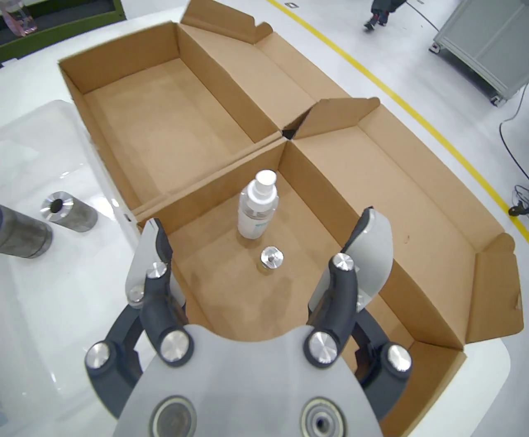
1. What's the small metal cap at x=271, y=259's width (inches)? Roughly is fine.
1 inch
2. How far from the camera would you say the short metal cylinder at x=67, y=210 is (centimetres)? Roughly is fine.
22 centimetres
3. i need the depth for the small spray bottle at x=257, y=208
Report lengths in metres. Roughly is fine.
0.18 metres
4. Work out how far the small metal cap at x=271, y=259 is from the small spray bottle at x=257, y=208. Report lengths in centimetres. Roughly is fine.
10 centimetres
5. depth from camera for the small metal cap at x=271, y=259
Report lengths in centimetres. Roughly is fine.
25 centimetres
